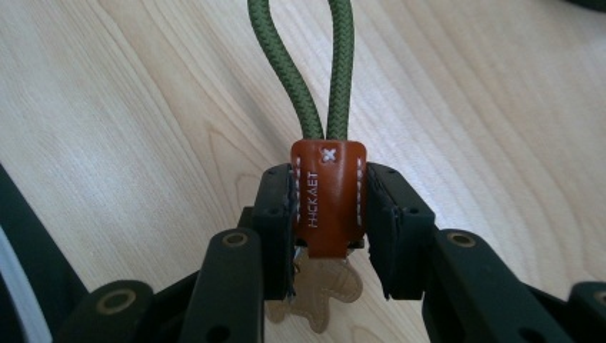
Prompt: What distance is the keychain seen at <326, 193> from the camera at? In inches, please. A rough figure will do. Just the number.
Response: 4

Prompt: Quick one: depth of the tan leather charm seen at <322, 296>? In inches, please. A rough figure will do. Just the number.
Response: 6

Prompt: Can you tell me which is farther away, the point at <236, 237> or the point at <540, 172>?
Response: point at <540, 172>

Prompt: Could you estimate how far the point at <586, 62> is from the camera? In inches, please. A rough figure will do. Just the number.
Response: 7

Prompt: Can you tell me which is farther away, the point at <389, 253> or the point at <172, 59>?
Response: point at <172, 59>

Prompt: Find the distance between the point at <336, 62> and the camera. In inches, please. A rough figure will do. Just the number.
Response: 4

